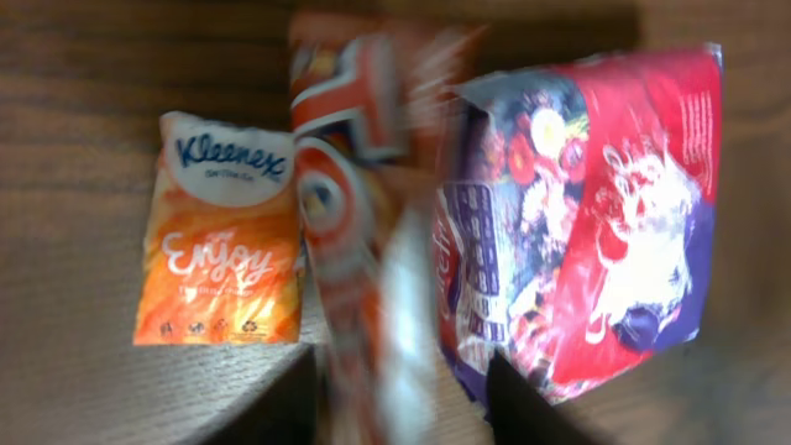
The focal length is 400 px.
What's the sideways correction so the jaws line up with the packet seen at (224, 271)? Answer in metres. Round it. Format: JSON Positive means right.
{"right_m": -0.05}
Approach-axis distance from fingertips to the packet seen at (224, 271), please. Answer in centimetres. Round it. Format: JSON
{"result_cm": 3}
